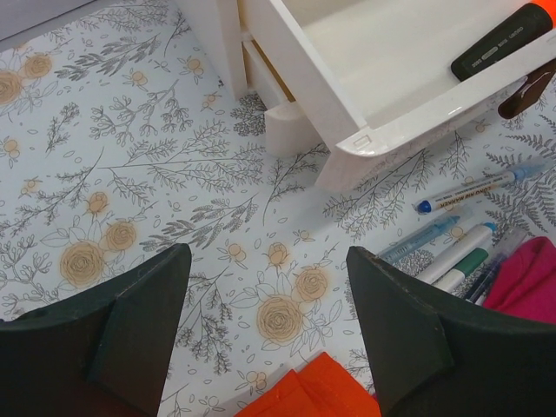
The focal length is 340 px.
How much left-right adjustment before the fingers are lined up with the magenta cloth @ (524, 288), in inches? Reply in plain English.
Centering the tool tip on the magenta cloth calls for a sideways translation of 8.5 inches to the right.

Still short of the magenta cloth after the jaws advance 0.99 inches straight ahead? (Y/N)
Y

